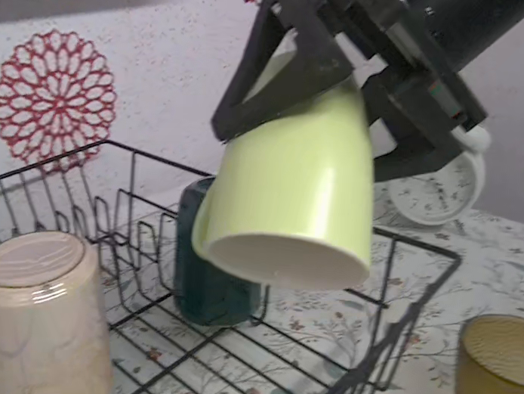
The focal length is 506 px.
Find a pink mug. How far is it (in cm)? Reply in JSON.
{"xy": [46, 362], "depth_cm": 33.2}
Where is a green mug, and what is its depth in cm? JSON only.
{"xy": [289, 205], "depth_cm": 22.5}
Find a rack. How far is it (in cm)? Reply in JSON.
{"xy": [212, 385], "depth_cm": 43.6}
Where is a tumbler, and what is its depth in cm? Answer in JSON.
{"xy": [514, 393], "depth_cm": 31.5}
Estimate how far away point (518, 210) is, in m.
0.718
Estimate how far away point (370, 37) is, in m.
0.239
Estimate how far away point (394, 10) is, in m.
0.205
